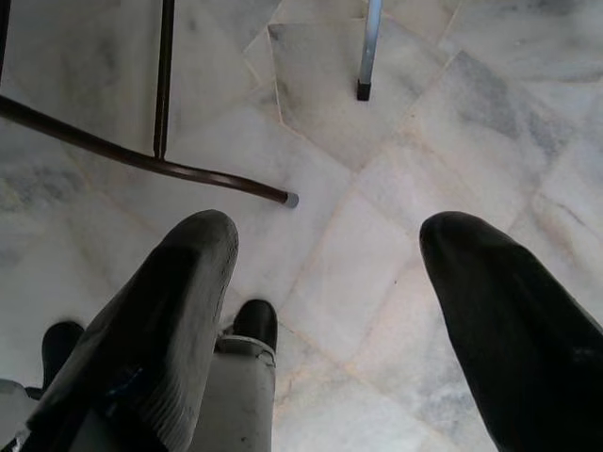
A string stretched from the dark metal bar near (142, 160) to the surface at (505, 214) would measure 0.607 metres.
The camera is separated from the surface at (490, 188) by 0.684 metres.
The straight-line distance between the surface at (584, 127) and the surface at (105, 269) is 0.907 metres.
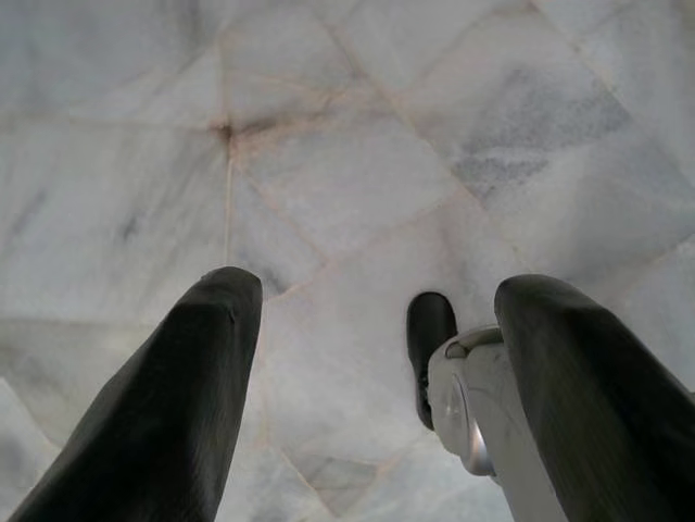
A string stretched from the surface at (340, 505) to the marble floor near (358, 163) would measure 0.496 metres.
The camera is separated from the marble floor near (358, 163) by 0.653 metres.
The straight-line distance between the surface at (555, 148) and the surface at (332, 248) is 0.351 metres.
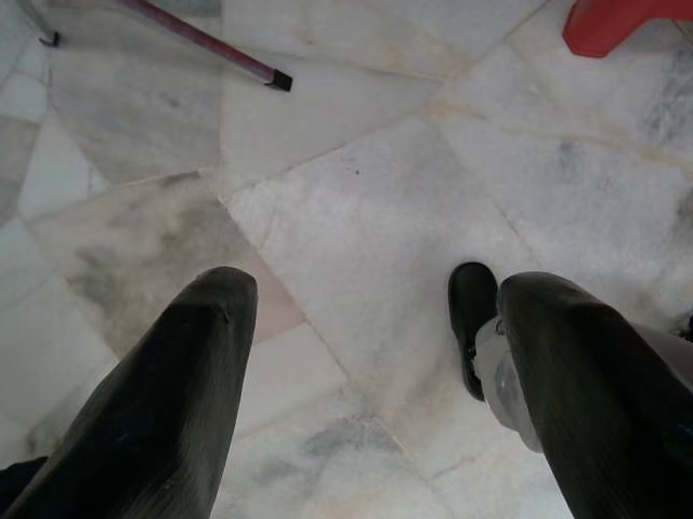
A string stretched from the marble floor near (356, 205) to the surface at (446, 248) would measure 0.144 metres.
The camera is separated from the marble floor near (356, 205) by 0.654 metres.
The straight-line distance between the surface at (51, 315) and the surface at (267, 242) is 0.412 metres.
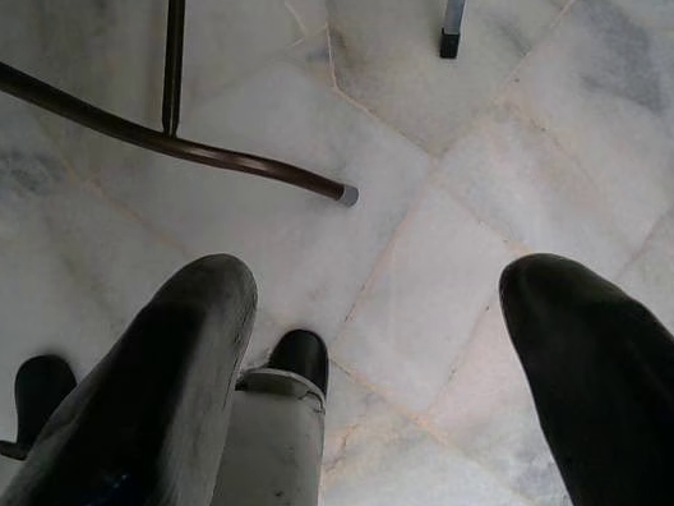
A string stretched from the surface at (331, 475) to the floor near (474, 146) would measure 0.450 metres.
The camera is separated from the floor near (474, 146) by 0.669 metres.
The straight-line distance between the surface at (572, 230) and the surface at (35, 313) is 0.687 metres.
